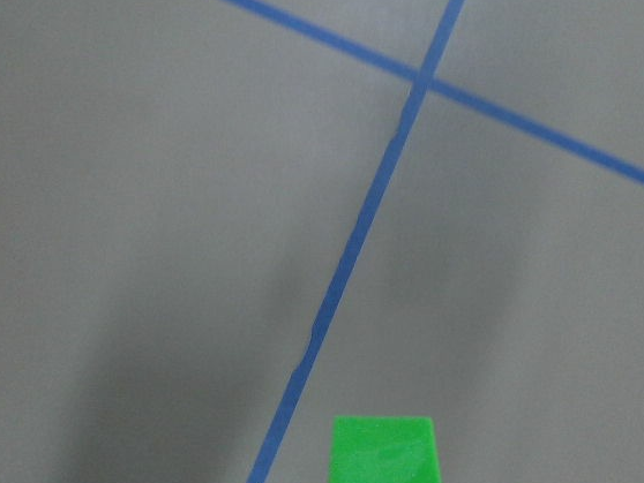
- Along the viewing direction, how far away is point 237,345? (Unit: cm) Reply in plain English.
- Relative to the camera, point 237,345 sits at a depth of 33.4 centimetres.
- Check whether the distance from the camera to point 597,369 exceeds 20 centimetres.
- yep
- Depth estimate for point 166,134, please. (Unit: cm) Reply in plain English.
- Seen from the camera, point 166,134 lies at a depth of 34.9 centimetres.
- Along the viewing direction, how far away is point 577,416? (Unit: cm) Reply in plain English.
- From the lens, point 577,416 is about 33.9 centimetres away.
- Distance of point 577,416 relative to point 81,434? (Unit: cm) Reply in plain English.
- Measured in 3D, the distance from point 81,434 to point 577,416 is 30.8 centimetres.
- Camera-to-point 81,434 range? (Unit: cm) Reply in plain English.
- From where the picture was taken, point 81,434 is about 32.2 centimetres away.
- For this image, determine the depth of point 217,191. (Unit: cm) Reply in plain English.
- The depth of point 217,191 is 34.6 centimetres.
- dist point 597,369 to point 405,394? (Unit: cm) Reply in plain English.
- Measured point to point, point 597,369 and point 405,394 are 12.8 centimetres apart.
